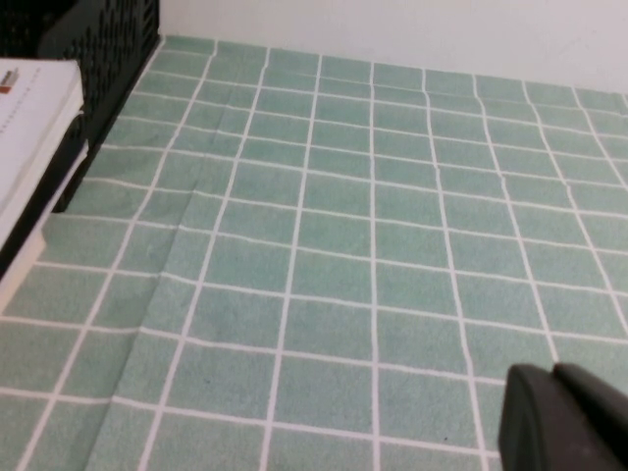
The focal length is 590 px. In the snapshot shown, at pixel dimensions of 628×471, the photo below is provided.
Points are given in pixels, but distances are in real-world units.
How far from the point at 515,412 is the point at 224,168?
0.314m

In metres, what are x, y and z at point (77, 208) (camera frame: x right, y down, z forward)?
(-0.133, -0.020, 0.346)

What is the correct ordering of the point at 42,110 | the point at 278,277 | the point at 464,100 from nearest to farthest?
1. the point at 42,110
2. the point at 278,277
3. the point at 464,100

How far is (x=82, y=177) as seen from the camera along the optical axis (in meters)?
0.365

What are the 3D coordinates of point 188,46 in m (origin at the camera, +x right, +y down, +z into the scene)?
(-0.101, -0.169, 0.513)

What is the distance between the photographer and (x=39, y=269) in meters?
0.309

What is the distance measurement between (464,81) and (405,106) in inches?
3.10

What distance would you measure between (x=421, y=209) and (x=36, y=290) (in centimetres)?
23.5

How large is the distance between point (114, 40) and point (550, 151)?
0.330m

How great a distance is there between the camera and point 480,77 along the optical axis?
21.14 inches

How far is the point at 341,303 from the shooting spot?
321mm

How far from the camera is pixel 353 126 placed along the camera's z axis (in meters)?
0.455

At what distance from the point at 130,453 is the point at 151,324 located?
0.067 meters

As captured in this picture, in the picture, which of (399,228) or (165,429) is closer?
(165,429)

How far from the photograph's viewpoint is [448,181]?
0.419m

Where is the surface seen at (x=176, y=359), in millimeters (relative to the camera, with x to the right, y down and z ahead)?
(-61, 55, 280)

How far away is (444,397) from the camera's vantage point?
285 millimetres

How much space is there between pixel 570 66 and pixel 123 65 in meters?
0.375

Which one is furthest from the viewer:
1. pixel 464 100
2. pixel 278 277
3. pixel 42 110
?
pixel 464 100

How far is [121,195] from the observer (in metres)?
0.361

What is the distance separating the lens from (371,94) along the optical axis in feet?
1.623

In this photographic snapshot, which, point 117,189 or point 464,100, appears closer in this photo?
point 117,189
